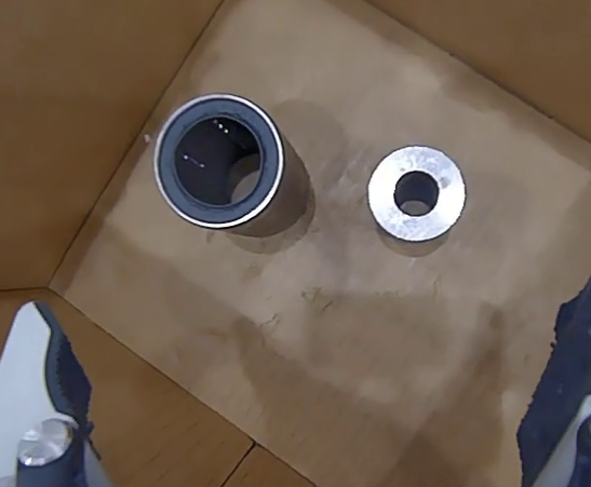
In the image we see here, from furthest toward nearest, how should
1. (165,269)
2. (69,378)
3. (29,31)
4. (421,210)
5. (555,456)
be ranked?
(165,269) > (421,210) > (29,31) > (69,378) > (555,456)

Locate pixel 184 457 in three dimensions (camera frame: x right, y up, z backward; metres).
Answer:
(-0.049, -0.091, -0.217)

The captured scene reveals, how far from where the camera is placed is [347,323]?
0.835 feet

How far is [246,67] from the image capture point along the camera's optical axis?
270mm

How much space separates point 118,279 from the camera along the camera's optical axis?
0.908 feet

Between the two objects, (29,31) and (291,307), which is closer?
(29,31)

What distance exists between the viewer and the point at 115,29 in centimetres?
22.0

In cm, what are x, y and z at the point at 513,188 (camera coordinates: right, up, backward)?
(10.3, 2.7, -24.2)

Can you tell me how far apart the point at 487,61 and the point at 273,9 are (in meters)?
0.111

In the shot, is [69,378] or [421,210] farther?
[421,210]

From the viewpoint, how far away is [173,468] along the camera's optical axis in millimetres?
207

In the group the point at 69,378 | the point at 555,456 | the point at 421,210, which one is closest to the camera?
the point at 555,456

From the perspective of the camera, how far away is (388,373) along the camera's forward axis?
250 mm

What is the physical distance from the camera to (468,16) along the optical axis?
21.0cm

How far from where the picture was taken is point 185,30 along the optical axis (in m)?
0.262

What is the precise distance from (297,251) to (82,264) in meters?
0.115

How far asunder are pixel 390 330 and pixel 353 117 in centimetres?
10.8

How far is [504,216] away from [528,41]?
0.266 ft

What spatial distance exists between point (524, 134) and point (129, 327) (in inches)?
8.75

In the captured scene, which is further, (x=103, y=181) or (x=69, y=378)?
(x=103, y=181)

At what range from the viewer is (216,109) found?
0.656 ft

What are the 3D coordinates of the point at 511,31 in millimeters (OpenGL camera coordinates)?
(83, 84, -199)

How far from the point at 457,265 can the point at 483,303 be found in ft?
0.075
